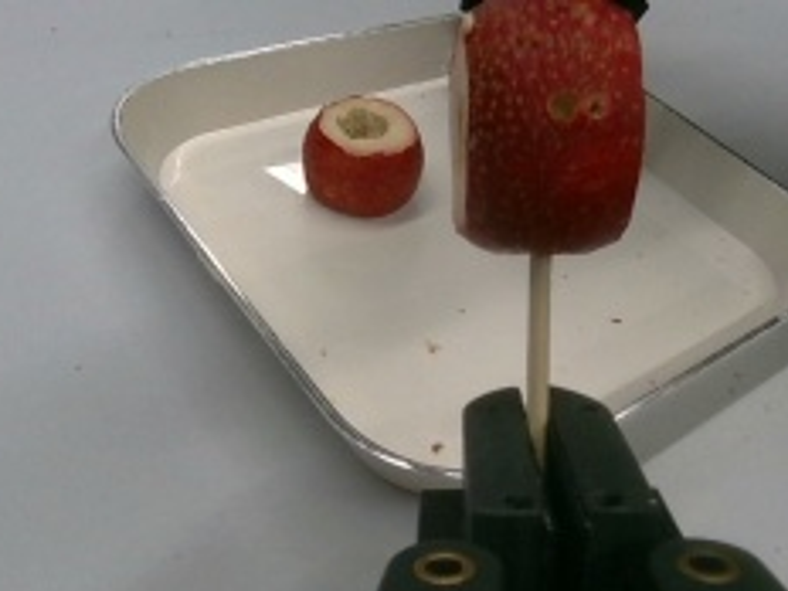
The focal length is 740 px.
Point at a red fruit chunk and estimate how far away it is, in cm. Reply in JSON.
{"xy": [365, 140], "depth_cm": 18.3}
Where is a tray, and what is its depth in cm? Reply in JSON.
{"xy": [385, 307], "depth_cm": 17.5}
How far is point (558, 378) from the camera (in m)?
0.171
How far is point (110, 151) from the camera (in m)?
0.201
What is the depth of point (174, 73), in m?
0.195
